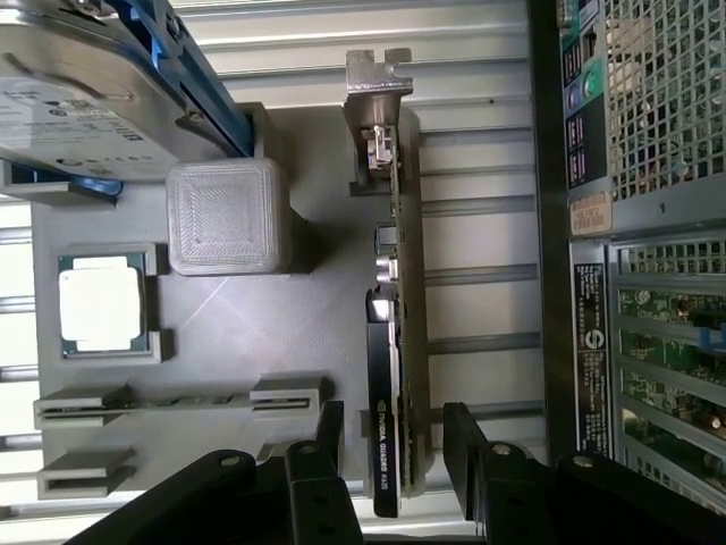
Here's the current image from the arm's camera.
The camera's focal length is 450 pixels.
Which lies at a shorter distance from the camera: the grey block at 228,217 or the grey parts holder at 296,342? -> the grey block
How far away from the viewer does pixel 82,464 sit, in inches? -> around 9.1 inches
The processor chip at 103,312 or the gpu at 396,342, farther from camera? -> the processor chip
